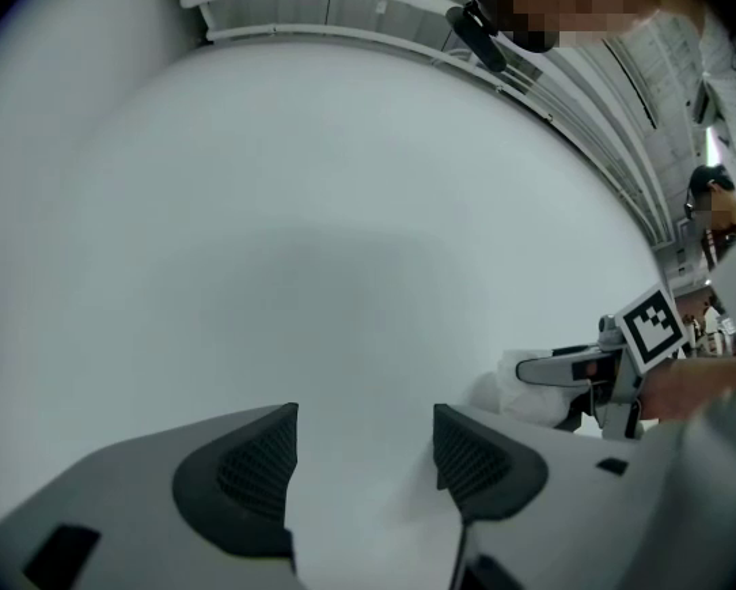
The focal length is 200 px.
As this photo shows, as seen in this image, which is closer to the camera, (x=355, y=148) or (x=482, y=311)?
(x=482, y=311)

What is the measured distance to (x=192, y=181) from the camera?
24.0cm

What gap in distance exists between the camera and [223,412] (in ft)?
0.56

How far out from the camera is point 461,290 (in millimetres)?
275

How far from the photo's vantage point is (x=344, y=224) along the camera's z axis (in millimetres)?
266

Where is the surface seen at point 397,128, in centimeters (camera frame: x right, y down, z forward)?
(6.3, -36.0, 37.6)

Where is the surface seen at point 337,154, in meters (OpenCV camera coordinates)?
(-0.050, -0.238, 0.310)

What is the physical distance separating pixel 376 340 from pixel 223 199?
0.937 ft

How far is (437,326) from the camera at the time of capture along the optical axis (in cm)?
24.9

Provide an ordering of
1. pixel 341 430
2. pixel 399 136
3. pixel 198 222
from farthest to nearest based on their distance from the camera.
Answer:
pixel 399 136, pixel 198 222, pixel 341 430

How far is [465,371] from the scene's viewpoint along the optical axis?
9.42 inches

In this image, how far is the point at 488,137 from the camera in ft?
1.58

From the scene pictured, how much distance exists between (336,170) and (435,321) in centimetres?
27.0

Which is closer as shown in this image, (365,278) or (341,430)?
(341,430)

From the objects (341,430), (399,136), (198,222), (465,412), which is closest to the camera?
(465,412)

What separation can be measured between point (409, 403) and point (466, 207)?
332 millimetres

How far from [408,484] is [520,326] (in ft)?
0.92

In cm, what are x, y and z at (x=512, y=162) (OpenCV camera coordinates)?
(41.1, -38.5, 46.4)

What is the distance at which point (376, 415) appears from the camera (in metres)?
0.20

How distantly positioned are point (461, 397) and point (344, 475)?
16.7 centimetres

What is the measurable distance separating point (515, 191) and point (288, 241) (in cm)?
51.5

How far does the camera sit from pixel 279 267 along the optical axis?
0.23 m
